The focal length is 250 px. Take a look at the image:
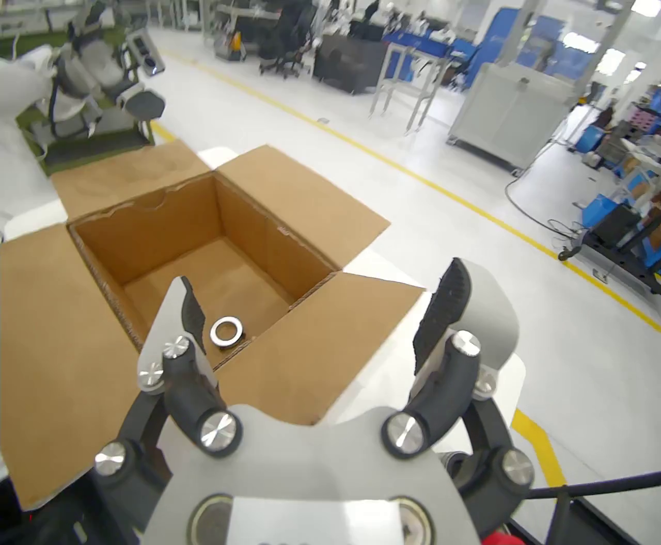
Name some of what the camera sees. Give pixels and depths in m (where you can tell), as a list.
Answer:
- metal ring (227, 331)
- cardboard box (257, 228): 0.433 m

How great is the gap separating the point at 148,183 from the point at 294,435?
466mm

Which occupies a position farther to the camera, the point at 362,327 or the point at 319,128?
the point at 319,128

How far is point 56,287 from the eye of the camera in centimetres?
25.2

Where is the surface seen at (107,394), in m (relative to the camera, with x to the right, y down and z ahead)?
(-0.188, 0.115, 0.202)

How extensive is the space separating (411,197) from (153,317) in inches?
79.64

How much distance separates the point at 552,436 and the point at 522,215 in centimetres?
188.3

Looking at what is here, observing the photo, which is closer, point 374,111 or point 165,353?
point 165,353

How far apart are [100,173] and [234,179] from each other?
21.1 centimetres

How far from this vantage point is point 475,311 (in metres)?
0.08

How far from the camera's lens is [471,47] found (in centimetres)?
409.6

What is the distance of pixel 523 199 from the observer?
7.929 feet

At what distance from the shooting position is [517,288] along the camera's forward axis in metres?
1.58

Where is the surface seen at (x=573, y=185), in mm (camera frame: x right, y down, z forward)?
(3282, -1025, 2968)

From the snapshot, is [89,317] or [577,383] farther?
[577,383]

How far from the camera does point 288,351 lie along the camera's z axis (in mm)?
230

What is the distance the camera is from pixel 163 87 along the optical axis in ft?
8.30

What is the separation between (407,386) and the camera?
1.334 ft
